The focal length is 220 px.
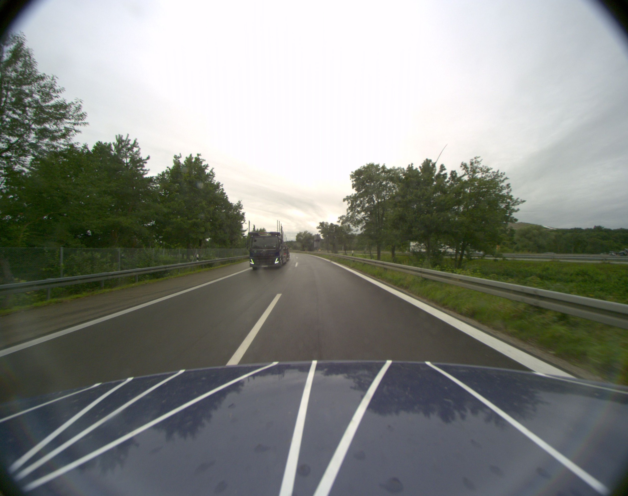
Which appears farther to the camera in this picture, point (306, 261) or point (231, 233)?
point (231, 233)

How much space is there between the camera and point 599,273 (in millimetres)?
22368

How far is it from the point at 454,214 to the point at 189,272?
2080 cm

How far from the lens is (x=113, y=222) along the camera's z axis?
14.0m

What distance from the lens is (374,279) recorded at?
11221mm

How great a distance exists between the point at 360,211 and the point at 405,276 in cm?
2119

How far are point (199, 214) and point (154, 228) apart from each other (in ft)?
16.1

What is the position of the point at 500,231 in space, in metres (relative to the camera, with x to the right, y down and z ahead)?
(15.61, -1.57, 18.57)

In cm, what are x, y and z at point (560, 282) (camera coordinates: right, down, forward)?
(2641, 342, 2377)

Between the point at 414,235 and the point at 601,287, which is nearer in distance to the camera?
the point at 414,235

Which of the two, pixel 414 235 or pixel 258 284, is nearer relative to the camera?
pixel 258 284

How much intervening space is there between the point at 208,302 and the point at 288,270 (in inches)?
393

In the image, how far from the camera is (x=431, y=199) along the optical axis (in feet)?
47.7

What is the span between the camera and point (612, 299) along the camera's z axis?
19.5 m

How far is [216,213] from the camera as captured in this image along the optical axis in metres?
27.9

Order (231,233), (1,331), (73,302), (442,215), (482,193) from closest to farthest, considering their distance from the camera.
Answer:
(1,331)
(73,302)
(442,215)
(482,193)
(231,233)

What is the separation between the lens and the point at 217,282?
11.8 m

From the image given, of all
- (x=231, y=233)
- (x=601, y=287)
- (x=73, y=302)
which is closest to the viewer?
(x=73, y=302)

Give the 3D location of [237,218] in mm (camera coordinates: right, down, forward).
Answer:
(-12953, -5323, 36577)

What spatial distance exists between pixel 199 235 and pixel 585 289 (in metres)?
39.2

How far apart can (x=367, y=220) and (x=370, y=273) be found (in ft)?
60.7

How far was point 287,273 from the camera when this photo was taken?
1483 cm

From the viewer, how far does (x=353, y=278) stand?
1191 centimetres
